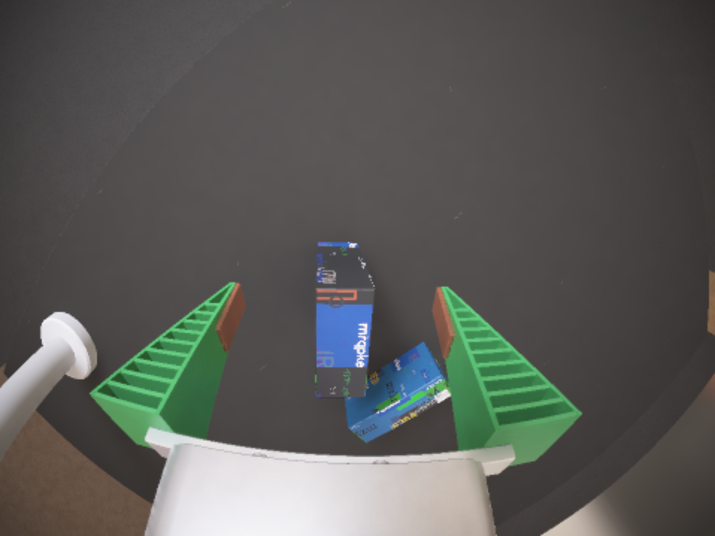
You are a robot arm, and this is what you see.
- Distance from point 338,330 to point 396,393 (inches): 5.3
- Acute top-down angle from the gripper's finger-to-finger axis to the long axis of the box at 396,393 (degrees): 35
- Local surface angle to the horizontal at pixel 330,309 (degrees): 0
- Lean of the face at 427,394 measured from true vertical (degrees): 89
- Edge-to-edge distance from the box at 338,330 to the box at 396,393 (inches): 2.5
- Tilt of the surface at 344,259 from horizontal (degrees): 90
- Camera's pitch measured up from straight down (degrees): 20
